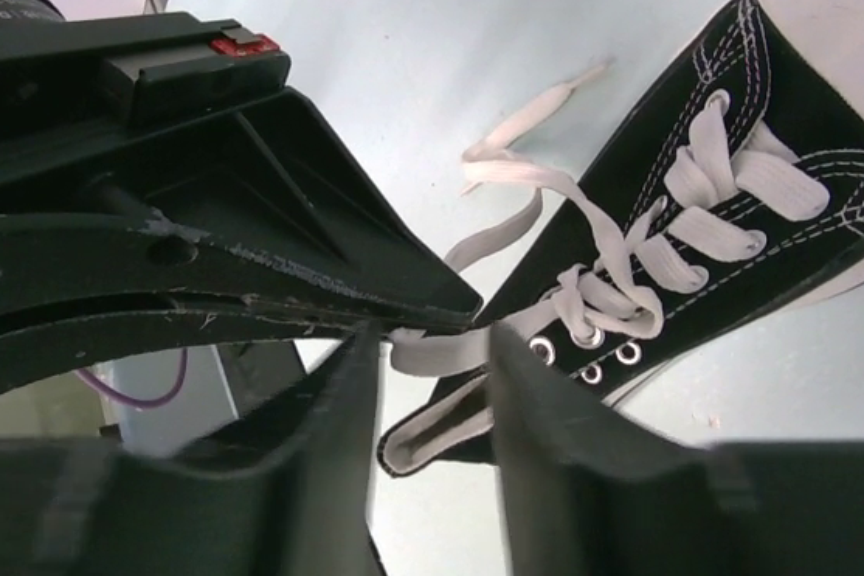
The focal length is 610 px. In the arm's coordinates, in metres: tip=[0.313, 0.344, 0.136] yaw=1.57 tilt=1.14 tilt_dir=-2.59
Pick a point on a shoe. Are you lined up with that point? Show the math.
Shoe: pixel (757, 190)
Going straight down, the gripper lands at: (463, 325)
Gap right in the image ≈ 0.054 m
Gap up in the image ≈ 0.034 m
Image right, in the arm's axes = (cos(yaw), sin(yaw)) = (cos(1.57), sin(1.57)) = (0.001, 1.000)
Image up, in the arm's axes = (-sin(yaw), cos(yaw)) = (-1.000, 0.001)
Move = gap right × image right + gap up × image up = 0.054 × (0.001, 1.000) + 0.034 × (-1.000, 0.001) = (-0.034, 0.054) m
Target = tip + move = (0.313, 0.344) + (-0.034, 0.054) = (0.279, 0.398) m
Distance to move = √((-0.034)² + 0.054²) = 0.064 m
Lined up (within 0.02 m)? 0.064 ≥ 0.02, so no
